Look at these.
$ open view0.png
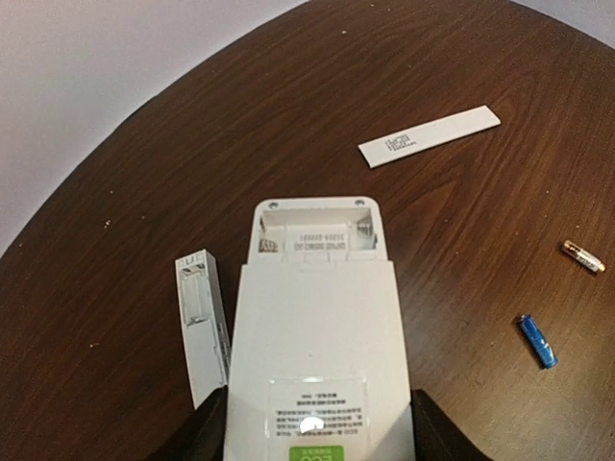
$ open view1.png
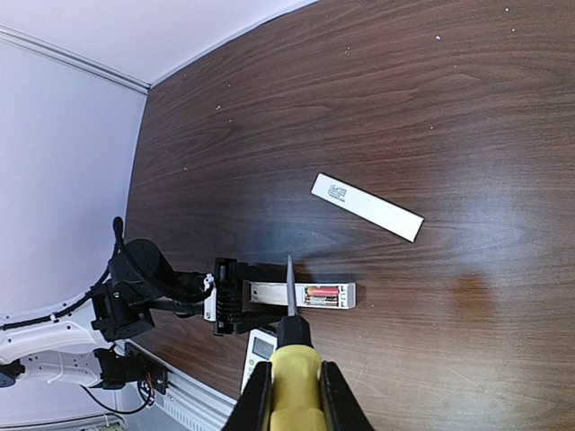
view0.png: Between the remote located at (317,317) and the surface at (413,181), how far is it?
about 20.2 cm
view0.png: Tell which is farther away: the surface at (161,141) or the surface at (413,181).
the surface at (161,141)
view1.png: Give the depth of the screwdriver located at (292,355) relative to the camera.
about 9.1 cm
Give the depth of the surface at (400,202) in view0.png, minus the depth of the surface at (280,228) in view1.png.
-17.1 cm
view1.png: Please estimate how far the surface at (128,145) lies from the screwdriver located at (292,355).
about 88.9 cm
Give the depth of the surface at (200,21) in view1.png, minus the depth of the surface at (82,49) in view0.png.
25.1 cm
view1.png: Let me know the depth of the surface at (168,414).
about 53.3 cm
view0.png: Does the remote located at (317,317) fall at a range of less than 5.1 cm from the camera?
no
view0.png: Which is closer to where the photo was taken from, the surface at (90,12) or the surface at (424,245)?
the surface at (424,245)
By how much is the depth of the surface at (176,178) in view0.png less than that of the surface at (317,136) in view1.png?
9.2 cm
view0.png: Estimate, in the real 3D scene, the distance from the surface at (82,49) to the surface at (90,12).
about 5.5 cm
